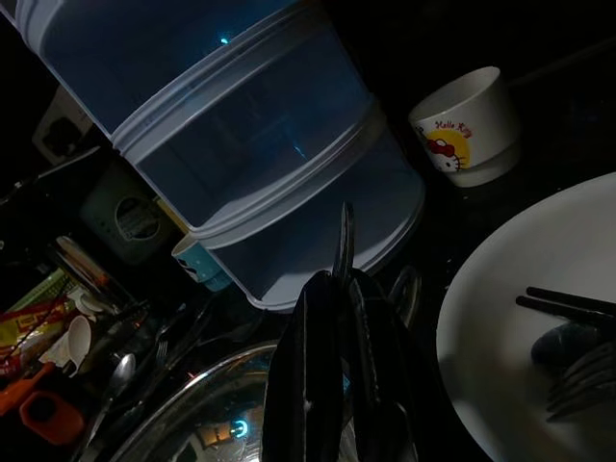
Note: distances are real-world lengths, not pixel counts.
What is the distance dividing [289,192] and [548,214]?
18.4cm

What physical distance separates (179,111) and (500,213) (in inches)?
10.52

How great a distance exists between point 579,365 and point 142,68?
413mm

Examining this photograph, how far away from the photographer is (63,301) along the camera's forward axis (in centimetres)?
80.3

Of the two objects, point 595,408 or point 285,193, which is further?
point 285,193

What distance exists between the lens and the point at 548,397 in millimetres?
162

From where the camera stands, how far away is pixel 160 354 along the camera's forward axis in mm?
461

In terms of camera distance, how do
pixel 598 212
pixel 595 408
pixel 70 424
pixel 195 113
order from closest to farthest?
pixel 595 408, pixel 598 212, pixel 195 113, pixel 70 424

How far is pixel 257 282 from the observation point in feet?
1.316

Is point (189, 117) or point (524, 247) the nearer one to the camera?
point (524, 247)

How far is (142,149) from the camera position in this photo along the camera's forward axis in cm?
33.3

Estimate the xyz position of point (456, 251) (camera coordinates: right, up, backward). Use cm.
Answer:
(11.5, -2.4, -30.2)

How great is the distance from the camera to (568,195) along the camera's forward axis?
19.8 centimetres

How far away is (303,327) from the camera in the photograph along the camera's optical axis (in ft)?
0.264

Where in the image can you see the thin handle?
(345, 237)

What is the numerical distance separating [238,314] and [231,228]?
0.139 meters

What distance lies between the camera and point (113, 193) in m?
0.556

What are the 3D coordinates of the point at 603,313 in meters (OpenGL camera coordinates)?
(0.125, -0.040, -0.164)
